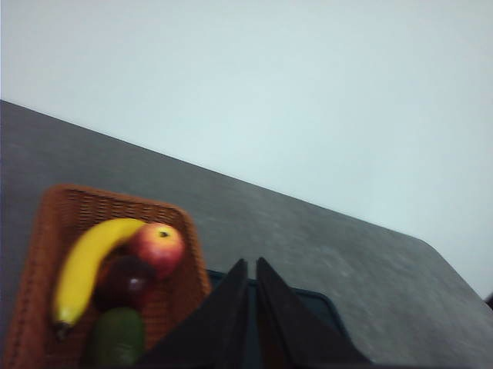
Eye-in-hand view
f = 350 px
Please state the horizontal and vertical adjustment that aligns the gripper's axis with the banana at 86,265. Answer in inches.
The sideways and vertical offset from the gripper's axis to the banana at 86,265 is 7.3 in to the left and 5.9 in down.

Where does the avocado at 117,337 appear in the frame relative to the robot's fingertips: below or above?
The avocado at 117,337 appears below the robot's fingertips in the frame.

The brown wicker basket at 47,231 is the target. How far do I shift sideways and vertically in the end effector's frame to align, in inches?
The alignment correction needed for the brown wicker basket at 47,231 in the tool frame is 9.0 in to the left and 4.5 in down.

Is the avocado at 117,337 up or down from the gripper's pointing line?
For pointing at the avocado at 117,337, the required vertical shift in gripper coordinates is down.

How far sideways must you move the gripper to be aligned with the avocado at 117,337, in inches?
It's 4.9 in to the left.

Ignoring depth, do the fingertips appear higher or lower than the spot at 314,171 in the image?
The fingertips are lower in the image.

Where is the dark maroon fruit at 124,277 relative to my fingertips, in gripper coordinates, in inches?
In the end effector's frame, the offset from the fingertips to the dark maroon fruit at 124,277 is 5.5 in to the left, 6.2 in down and 8.6 in forward.

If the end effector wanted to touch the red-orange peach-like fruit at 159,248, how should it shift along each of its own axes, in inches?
It's 4.6 in to the left, 6.1 in down and 10.8 in forward.

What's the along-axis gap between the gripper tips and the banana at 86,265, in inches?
About 9.1 in.

